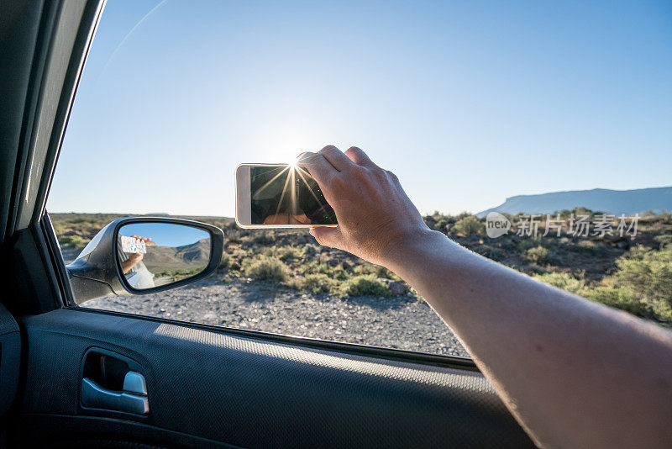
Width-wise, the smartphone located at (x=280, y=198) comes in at 2.9 in.
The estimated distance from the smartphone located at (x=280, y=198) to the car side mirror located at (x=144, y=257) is 12.7 in.
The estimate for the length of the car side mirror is 9.6 in.
